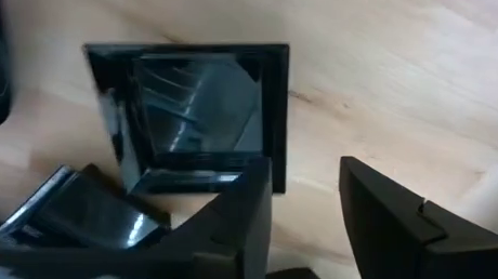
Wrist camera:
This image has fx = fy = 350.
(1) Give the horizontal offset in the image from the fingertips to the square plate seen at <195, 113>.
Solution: 0.042 m left.
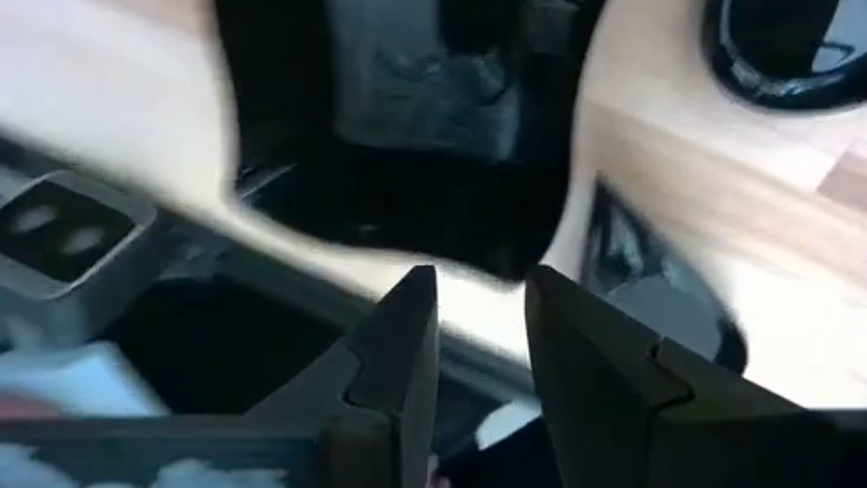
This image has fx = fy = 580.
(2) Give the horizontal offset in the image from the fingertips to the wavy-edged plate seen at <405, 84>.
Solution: 0.020 m left.
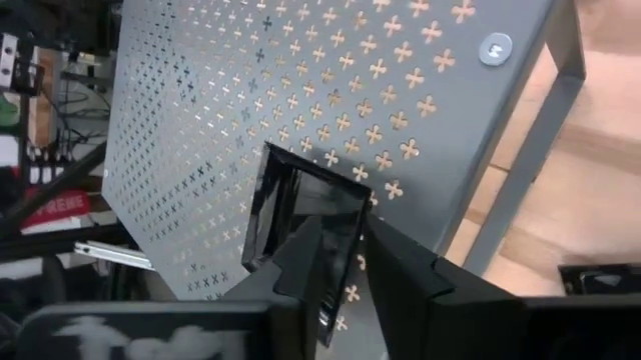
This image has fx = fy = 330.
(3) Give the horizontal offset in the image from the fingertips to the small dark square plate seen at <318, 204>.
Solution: 0.011 m left.
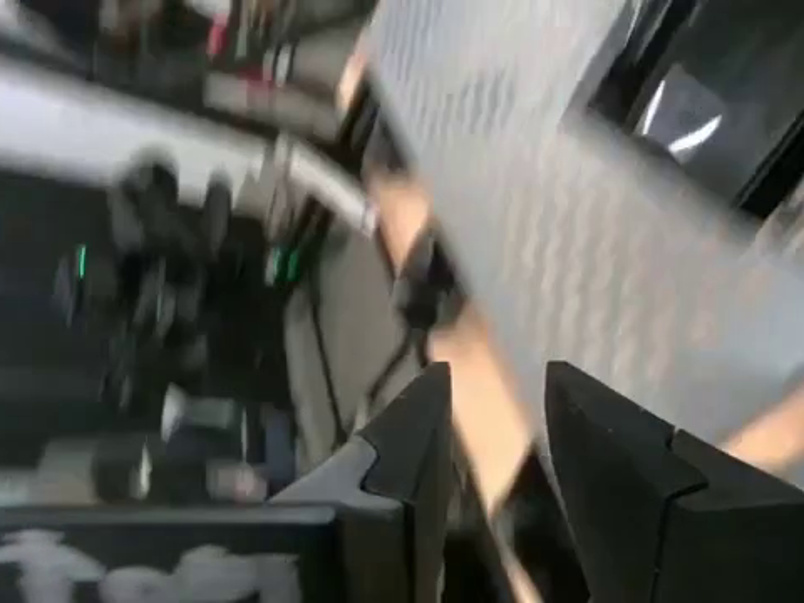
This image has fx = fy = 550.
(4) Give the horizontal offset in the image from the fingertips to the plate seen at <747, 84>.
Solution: 0.055 m right.
